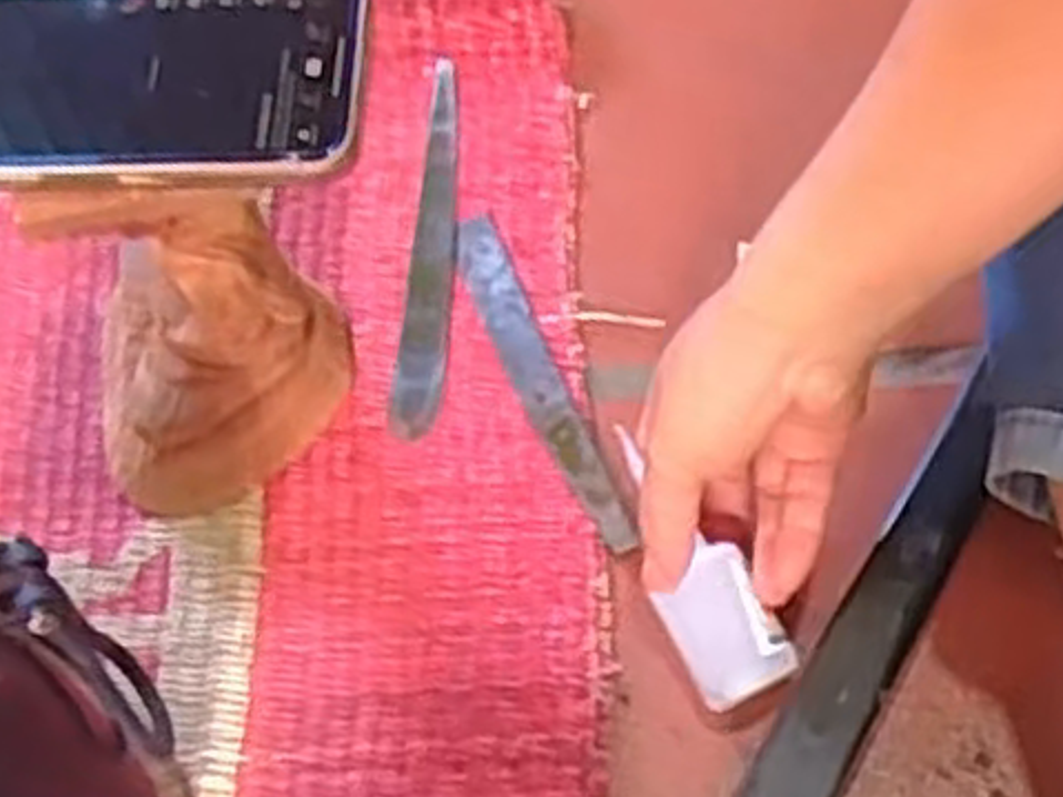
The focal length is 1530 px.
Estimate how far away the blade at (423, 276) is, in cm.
65.5
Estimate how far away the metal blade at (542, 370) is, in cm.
62.0
